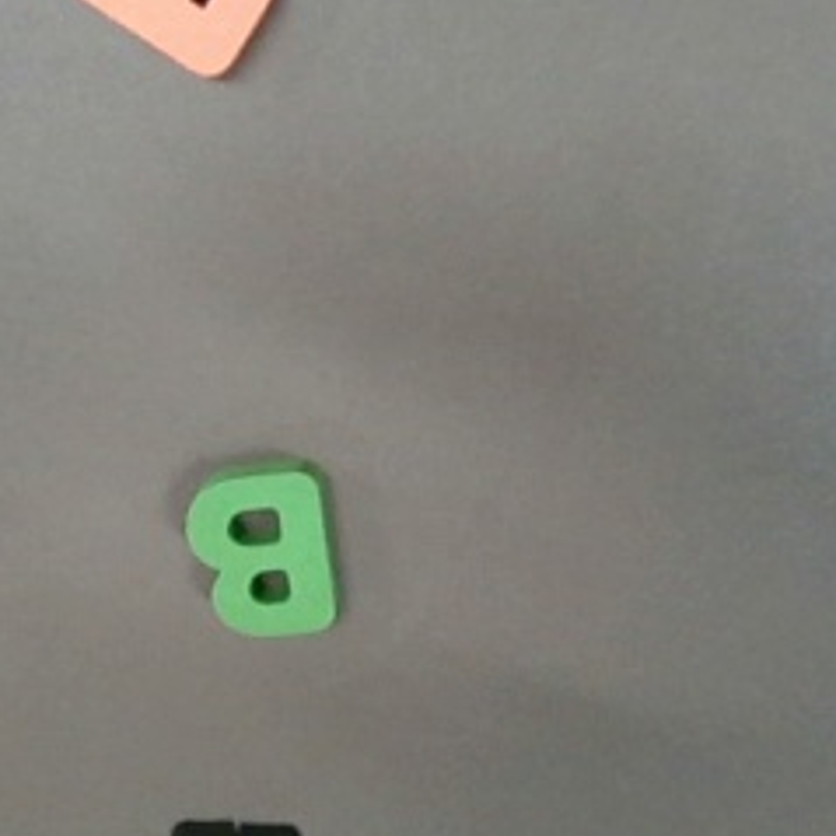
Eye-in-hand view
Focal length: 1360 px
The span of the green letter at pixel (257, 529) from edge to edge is twenty-four millimetres.
